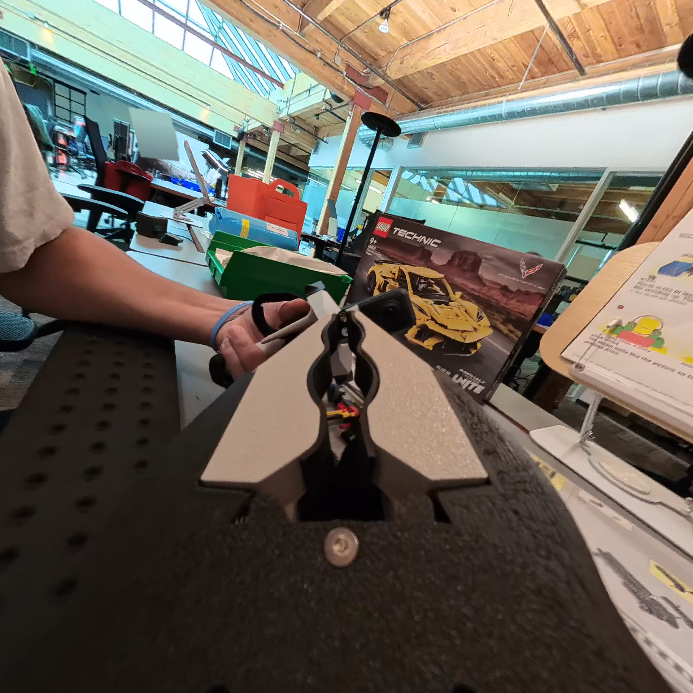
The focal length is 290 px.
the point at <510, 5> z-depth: 287.5 centimetres
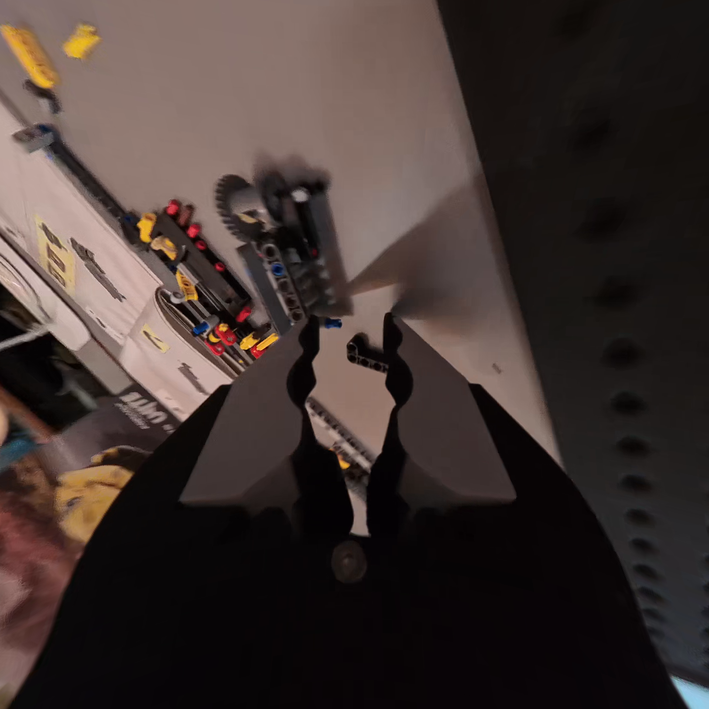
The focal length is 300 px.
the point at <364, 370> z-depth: 18.9 centimetres
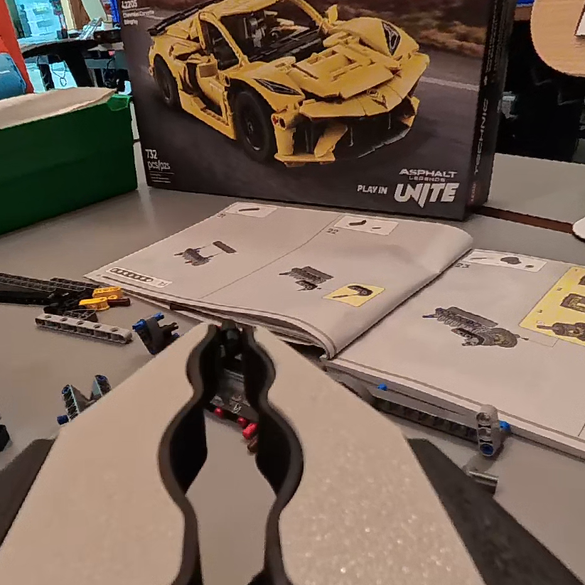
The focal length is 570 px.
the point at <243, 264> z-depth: 47.9 centimetres
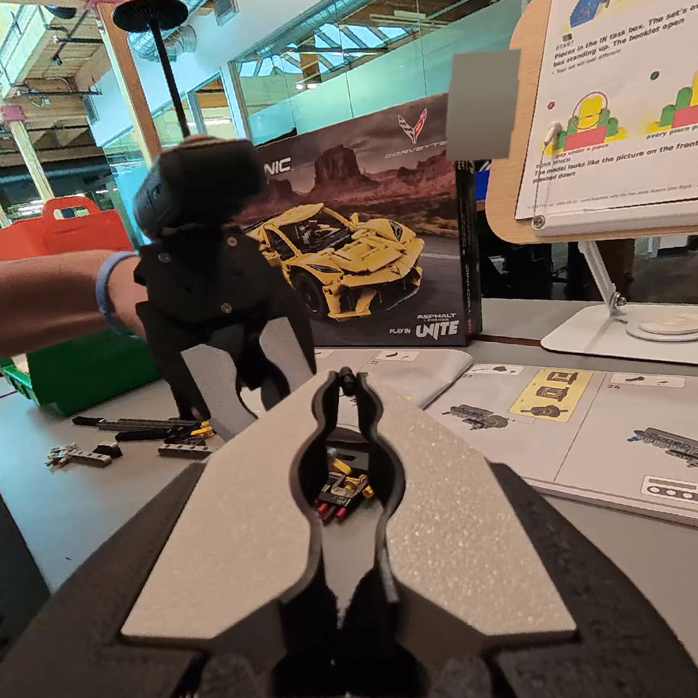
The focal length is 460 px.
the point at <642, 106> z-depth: 42.1 centimetres
